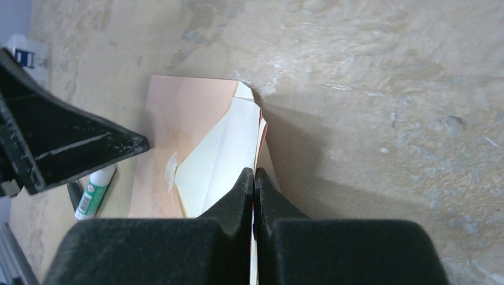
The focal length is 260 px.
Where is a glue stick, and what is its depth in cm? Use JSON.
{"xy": [100, 178], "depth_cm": 27.3}
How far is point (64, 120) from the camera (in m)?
0.183
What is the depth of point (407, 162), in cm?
11.6
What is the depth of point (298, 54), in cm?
15.2
